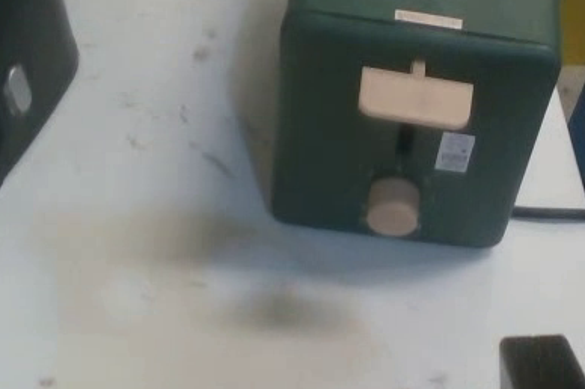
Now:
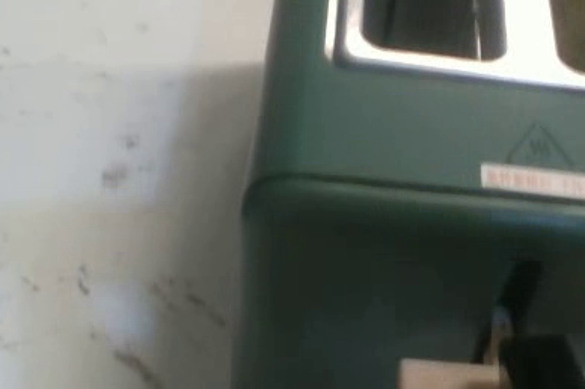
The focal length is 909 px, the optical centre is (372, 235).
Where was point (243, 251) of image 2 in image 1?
[281, 54]
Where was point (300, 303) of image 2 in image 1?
[309, 84]
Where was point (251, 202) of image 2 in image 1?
[285, 25]
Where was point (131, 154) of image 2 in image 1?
[212, 42]
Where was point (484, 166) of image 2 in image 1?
[397, 10]
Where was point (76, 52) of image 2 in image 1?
out of view
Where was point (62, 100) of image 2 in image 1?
[167, 7]
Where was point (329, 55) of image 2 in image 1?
out of view
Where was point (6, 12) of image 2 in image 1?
out of view
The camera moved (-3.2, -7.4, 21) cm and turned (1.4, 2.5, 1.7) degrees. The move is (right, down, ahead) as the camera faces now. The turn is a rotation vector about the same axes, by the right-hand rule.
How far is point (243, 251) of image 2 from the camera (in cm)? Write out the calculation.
In image 1: (281, 54)
Lens distortion: small
With the camera's turn undone = (281, 54) rotated by (-1.4, -2.5, -1.7) degrees = (236, 79)
Parallax in y = 79 - 251 = -172 px
Pixels from centre = 79 - 235 = -156 px
Depth = (focal length * move down - pixels from centre * move ahead) / parallax = (909 * (-7.4) - (-156) * 21) / (-172) = (-6726.6 - (-3276)) / (-172) = -3450.6 / (-172) = 20.1 cm
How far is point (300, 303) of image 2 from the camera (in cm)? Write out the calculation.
In image 1: (309, 84)
Lens distortion: small
With the camera's turn undone = (309, 84) rotated by (-1.4, -2.5, -1.7) degrees = (265, 109)
Parallax in y = 109 - 303 = -194 px
Pixels from centre = 109 - 235 = -126 px
Depth = (focal length * move down - pixels from centre * move ahead) / parallax = (909 * (-7.4) - (-126) * 21) / (-194) = (-6726.6 - (-2646)) / (-194) = -4080.6 / (-194) = 21.0 cm
